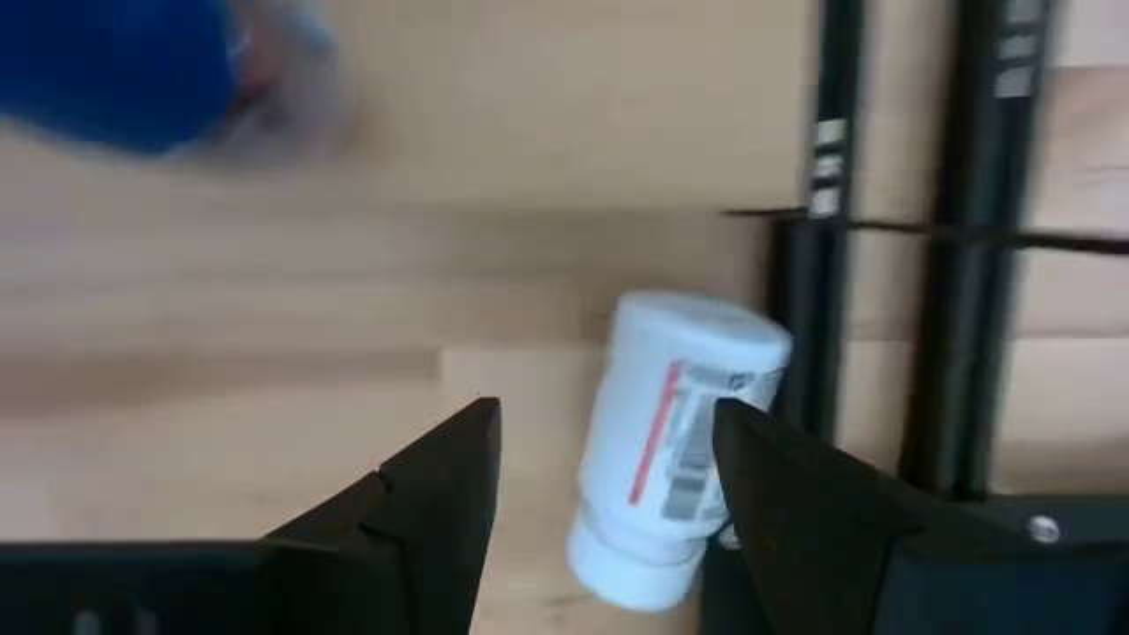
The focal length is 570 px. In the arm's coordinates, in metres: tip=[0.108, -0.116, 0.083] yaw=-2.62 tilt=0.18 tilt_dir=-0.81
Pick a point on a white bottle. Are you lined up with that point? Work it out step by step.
White bottle: at (699, 351)
Spot straight below the gripper: (604, 345)
Gap right in the picture ≈ 0.023 m
Gap up in the picture ≈ 0.003 m
Picture right, in the arm's axes = (cos(yaw), sin(yaw)) = (cos(-2.62), sin(-2.62)) = (-0.867, -0.498)
Picture up, in the arm's axes = (-sin(yaw), cos(yaw)) = (0.498, -0.867)
Move = gap right × picture right + gap up × picture up = 0.023 × (-0.867, -0.498) + 0.003 × (0.498, -0.867) = (-0.018, -0.014) m
Goal = tip + move = (0.108, -0.116) + (-0.018, -0.014) = (0.090, -0.130) m
Distance to move = √((-0.018)² + (-0.014)²) = 0.023 m
Lined up (within 0.02 m)? 0.023 ≥ 0.02, so no
